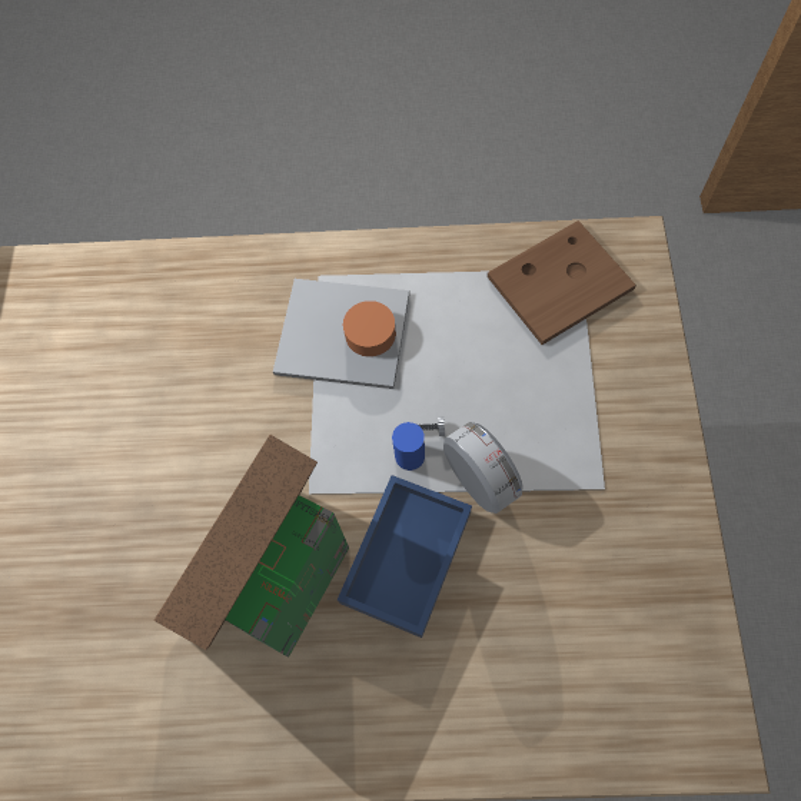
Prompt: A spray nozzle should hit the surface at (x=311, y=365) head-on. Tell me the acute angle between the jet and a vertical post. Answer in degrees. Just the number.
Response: 0

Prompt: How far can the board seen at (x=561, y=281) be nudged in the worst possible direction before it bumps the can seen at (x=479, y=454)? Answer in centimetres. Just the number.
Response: 13.6

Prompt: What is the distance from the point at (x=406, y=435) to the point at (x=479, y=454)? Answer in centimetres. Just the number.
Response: 8.0

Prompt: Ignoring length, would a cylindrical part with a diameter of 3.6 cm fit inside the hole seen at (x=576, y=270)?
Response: No

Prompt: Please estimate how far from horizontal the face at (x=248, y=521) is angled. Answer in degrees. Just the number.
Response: 16

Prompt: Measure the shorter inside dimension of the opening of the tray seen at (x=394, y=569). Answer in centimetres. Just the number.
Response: 7.1

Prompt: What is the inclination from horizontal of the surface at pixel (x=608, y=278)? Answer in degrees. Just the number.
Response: 0

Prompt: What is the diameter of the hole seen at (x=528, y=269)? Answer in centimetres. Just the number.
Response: 1.6

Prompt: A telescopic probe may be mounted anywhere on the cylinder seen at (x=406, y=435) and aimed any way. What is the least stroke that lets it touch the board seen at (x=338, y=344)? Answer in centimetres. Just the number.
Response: 6.1

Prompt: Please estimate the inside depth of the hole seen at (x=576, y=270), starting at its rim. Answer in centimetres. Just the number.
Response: 0.4

